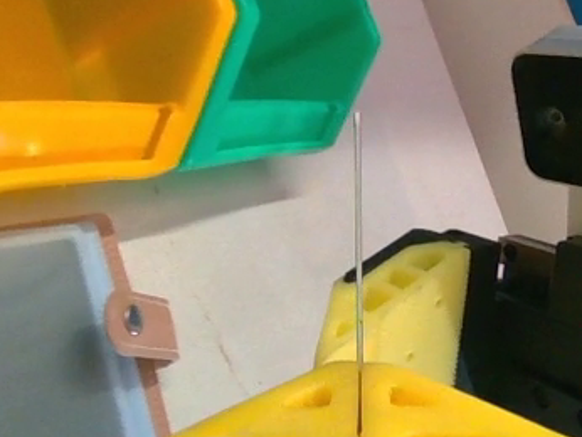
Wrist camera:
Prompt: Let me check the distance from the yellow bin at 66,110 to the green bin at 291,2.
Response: 176 millimetres

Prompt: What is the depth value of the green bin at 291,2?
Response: 342 millimetres

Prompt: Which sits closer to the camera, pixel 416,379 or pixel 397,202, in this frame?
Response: Pixel 416,379

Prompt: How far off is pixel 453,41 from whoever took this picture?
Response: 716 millimetres

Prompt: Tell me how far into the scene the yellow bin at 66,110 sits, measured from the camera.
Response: 200 millimetres

